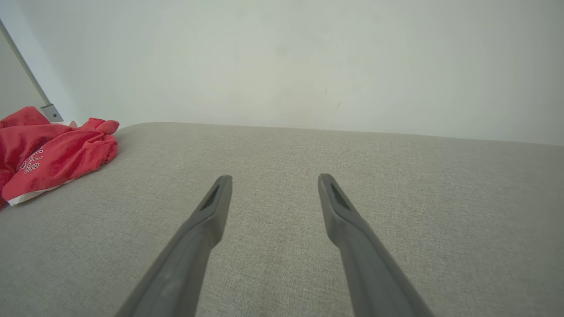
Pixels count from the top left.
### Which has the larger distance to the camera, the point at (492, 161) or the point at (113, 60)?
The point at (113, 60).

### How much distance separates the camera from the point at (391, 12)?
Around 41.9 cm.

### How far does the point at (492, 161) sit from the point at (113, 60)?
Around 103.9 cm.

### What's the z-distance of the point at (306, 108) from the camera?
Around 58.6 cm.

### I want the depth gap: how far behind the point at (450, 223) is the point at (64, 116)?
Around 74.8 cm.

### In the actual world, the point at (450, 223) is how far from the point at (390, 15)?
Around 43.1 cm.

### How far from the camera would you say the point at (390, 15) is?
Around 42.3 cm.

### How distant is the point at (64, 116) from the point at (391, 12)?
Around 134.9 cm.

